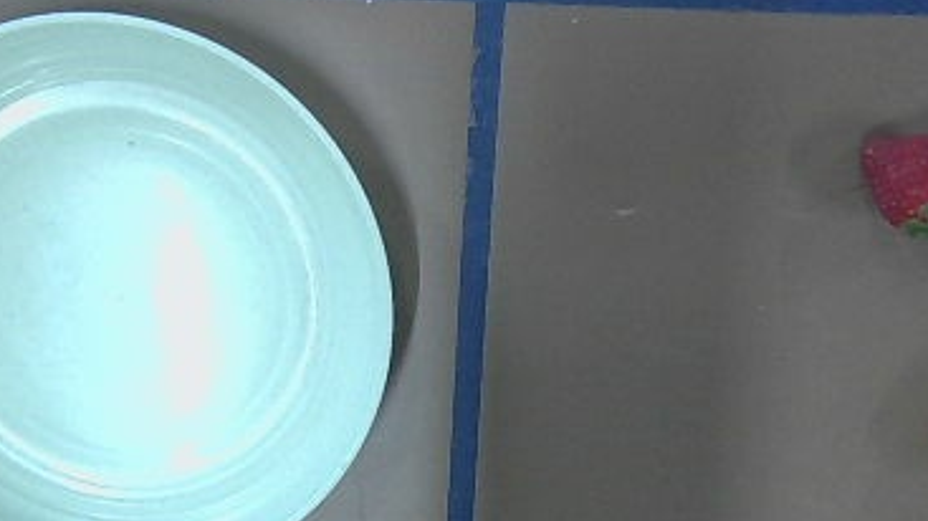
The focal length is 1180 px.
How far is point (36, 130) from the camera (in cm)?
39.9
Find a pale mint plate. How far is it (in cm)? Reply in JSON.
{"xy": [102, 287], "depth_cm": 41.5}
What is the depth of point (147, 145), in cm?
40.0
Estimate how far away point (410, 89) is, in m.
0.40
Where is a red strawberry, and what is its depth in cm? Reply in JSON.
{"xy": [924, 175], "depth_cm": 37.1}
